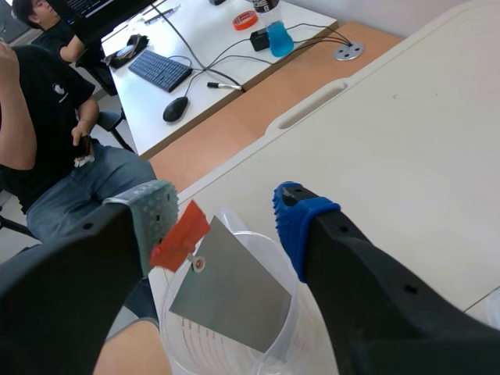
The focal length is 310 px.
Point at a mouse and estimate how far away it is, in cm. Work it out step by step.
Location: (176, 108)
Opposite edges: (165, 120), (187, 98)
Span in pixels = √((187 - 165)² + (120 - 98)²) = 31 px
True span ≈ 9.8 cm
Depth = focal length × true span / span in pixels = 310 × 9.8 / 31 = 98.0 cm
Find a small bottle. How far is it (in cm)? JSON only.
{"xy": [271, 12], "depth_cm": 80.0}
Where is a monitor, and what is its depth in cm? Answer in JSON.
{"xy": [92, 19], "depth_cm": 106.0}
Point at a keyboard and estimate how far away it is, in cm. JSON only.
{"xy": [164, 72], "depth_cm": 108.8}
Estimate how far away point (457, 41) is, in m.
0.36
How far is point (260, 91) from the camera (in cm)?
83.9
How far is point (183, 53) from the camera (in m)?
1.15
